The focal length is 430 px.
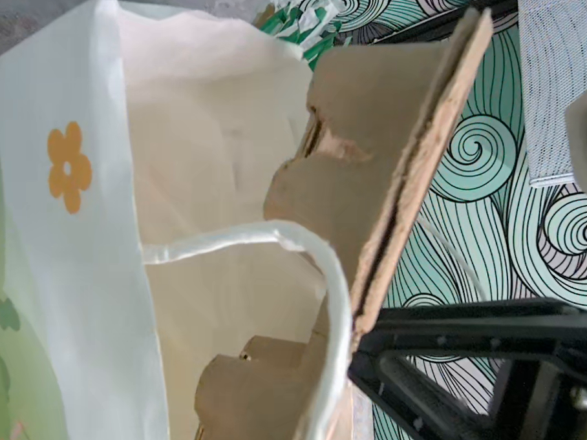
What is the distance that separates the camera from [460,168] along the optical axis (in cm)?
80.3

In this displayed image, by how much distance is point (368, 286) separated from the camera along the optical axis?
0.119 m

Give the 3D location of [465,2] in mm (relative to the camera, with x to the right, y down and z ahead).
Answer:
(298, -356, 792)

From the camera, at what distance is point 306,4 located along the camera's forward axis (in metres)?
0.317

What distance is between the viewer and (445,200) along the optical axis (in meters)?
0.814

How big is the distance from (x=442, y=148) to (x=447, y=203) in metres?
0.734

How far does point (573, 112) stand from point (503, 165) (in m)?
0.661

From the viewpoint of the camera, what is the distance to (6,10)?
1.144 feet

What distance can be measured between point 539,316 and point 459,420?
4.0 cm

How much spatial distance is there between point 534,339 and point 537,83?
0.644m

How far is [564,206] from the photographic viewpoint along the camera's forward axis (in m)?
0.709

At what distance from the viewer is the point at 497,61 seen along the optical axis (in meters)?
0.781

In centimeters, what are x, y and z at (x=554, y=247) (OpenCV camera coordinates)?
(40.6, 4.2, 71.2)

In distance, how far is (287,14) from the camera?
294 millimetres

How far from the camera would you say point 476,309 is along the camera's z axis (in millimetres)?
153

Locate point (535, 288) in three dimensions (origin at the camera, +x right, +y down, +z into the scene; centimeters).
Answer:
(38.4, 10.4, 72.2)
